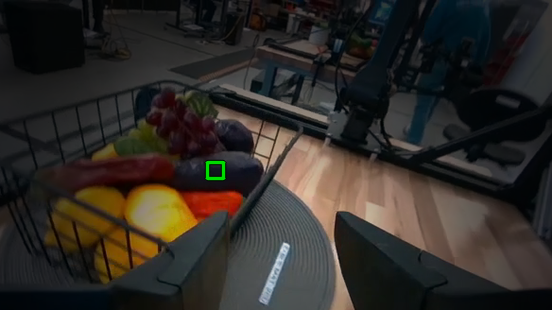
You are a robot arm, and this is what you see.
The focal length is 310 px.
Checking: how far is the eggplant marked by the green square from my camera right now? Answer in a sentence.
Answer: The depth is 12.6 inches.
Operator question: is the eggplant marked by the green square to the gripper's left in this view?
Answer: yes
